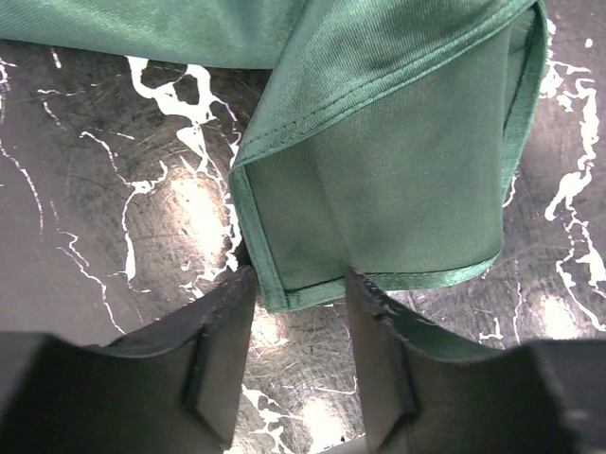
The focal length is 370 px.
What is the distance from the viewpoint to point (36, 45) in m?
0.13

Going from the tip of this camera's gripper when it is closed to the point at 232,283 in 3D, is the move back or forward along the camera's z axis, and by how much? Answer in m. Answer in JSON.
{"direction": "back", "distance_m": 0.027}

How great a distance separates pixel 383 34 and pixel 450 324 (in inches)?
4.81

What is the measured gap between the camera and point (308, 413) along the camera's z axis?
0.17m

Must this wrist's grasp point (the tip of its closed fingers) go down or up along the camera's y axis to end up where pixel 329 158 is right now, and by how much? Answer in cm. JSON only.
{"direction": "up", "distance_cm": 4.3}

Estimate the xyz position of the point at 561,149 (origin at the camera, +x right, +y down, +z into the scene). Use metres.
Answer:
(0.101, -0.031, 0.143)

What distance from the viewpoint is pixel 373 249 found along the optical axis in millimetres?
137

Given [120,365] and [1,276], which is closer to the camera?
[120,365]

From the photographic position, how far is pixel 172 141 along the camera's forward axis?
137 millimetres

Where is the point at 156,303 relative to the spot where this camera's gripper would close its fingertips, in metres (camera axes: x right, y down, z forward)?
(-0.060, 0.011, 0.005)

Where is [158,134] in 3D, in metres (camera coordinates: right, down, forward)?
(-0.054, -0.035, 0.136)

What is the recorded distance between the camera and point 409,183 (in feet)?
0.41

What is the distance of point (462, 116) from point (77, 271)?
15.5cm

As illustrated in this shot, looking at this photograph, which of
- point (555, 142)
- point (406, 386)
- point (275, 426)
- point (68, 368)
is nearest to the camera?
point (68, 368)

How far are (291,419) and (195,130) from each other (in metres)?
0.14

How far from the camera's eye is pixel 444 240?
0.429 feet

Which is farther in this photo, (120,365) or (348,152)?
(348,152)

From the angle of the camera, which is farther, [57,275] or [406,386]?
[57,275]

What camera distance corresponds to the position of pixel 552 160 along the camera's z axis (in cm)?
14.4

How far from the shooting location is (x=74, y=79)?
13.0cm

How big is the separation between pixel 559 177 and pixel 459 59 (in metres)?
0.07

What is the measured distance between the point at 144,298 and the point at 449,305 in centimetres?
13.0

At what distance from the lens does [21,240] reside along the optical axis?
145 mm

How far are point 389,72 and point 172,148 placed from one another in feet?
0.27

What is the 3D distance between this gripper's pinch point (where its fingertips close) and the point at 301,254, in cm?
1.4

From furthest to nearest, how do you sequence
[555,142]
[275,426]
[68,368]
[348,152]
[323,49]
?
[275,426], [555,142], [348,152], [323,49], [68,368]

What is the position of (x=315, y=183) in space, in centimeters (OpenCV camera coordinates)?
(0.4, -1.6, 12.8)
